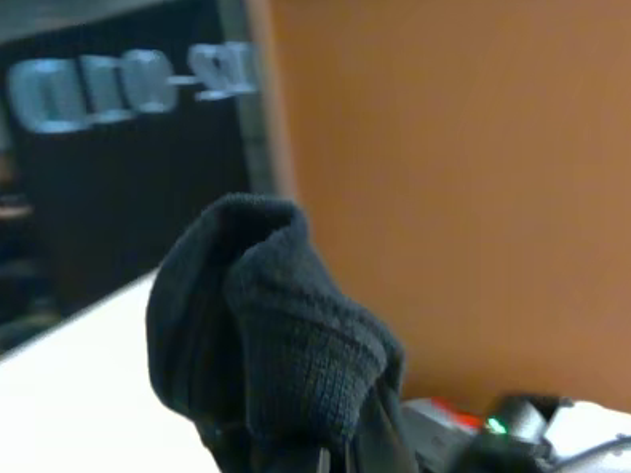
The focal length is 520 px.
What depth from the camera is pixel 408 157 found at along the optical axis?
0.725 metres

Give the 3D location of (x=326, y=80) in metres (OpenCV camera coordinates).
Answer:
(0.017, -0.222, 0.736)

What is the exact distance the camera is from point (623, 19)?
559 mm

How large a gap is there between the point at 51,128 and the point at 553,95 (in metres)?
0.599

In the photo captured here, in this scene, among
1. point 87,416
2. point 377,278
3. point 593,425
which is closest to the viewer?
point 593,425

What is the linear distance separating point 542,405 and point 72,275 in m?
0.534

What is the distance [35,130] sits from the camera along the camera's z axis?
59.8cm

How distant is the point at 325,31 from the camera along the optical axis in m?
0.710

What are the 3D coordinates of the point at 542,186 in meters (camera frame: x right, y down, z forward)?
(0.297, -0.066, 0.661)

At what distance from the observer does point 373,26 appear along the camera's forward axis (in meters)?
0.680

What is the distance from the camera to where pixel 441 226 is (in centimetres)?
74.1

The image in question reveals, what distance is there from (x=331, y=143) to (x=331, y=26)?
0.532 ft

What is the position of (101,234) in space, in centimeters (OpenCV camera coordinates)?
(-26.5, -0.3, 66.0)

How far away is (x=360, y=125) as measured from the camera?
0.737m

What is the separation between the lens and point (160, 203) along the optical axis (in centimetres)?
72.6

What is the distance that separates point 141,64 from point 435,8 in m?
0.390

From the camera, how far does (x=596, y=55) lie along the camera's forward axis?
582 mm

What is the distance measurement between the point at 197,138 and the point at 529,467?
621mm

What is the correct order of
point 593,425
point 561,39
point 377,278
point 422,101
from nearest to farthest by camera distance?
point 593,425 → point 561,39 → point 422,101 → point 377,278

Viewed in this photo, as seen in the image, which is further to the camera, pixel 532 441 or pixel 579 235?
pixel 579 235

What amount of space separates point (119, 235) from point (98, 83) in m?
0.190

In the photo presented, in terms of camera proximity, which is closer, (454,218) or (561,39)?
(561,39)
